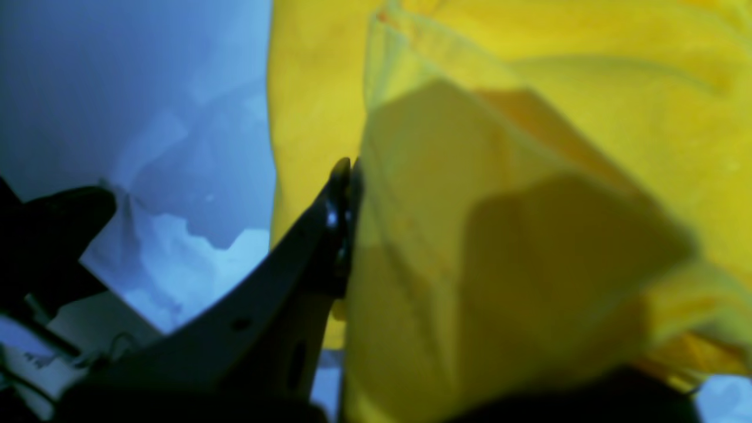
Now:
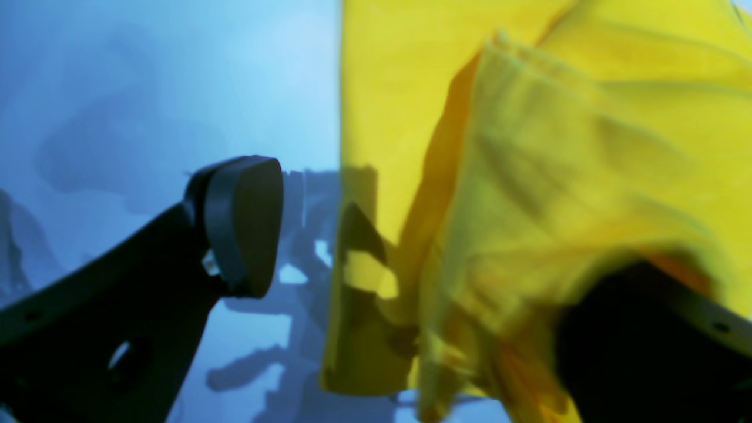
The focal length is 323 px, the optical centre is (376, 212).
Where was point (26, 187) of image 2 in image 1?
[188, 132]
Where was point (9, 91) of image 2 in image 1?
[175, 39]
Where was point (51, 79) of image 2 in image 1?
[210, 22]
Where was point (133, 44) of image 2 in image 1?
out of view
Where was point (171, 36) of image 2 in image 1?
out of view
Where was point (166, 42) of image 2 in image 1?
out of view
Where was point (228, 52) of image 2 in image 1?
out of view
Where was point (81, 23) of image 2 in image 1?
out of view
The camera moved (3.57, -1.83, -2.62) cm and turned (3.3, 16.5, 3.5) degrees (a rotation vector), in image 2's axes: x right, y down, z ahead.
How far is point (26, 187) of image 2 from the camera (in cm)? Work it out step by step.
Same point in image 1: (188, 132)
Lens distortion: small
Without the rotation = (188, 132) rotated by (-3.3, -16.5, -3.5) degrees = (32, 151)
Parallax in y = 151 - 187 = -36 px
Pixels from centre = 151 - 212 = -61 px
Depth = (focal length * move down - pixels from centre * move ahead) / parallax = (323 * (-1.83) - (-61) * (-2.62)) / (-36) = (-591.09 - 159.82) / (-36) = -750.91 / (-36) = 20.9 cm
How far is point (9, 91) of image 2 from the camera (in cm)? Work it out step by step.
Same point in image 1: (175, 39)
Lens distortion: too large to triangulate
Depth ~ 19.9 cm
